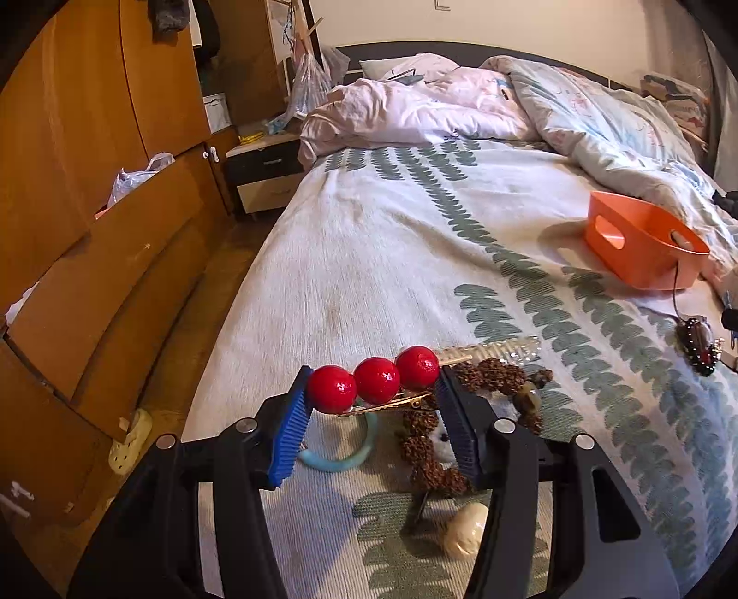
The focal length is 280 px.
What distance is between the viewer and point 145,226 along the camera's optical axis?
597mm

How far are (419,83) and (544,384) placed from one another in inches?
41.01

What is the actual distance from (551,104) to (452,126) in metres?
0.405

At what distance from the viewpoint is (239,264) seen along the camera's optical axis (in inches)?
45.37

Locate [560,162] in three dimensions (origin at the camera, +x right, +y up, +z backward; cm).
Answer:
(48.4, 35.2, -54.6)

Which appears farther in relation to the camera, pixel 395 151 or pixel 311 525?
pixel 395 151

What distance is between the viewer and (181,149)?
88.9 centimetres

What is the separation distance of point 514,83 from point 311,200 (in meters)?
0.900

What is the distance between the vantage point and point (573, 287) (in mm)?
241

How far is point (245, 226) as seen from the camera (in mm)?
1418

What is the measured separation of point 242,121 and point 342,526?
1.826 meters

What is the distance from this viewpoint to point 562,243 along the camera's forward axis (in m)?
0.297

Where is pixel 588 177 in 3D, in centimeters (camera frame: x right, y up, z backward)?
(52.6, 29.7, -48.9)

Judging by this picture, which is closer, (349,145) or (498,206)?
(498,206)

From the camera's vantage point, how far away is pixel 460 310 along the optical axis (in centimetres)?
24.9

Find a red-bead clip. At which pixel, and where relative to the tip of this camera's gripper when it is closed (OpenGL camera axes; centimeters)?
(374,380), offset (0.2, 0.5, 2.6)

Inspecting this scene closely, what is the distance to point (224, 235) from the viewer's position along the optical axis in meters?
1.338

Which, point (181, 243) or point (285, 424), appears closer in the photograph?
point (285, 424)
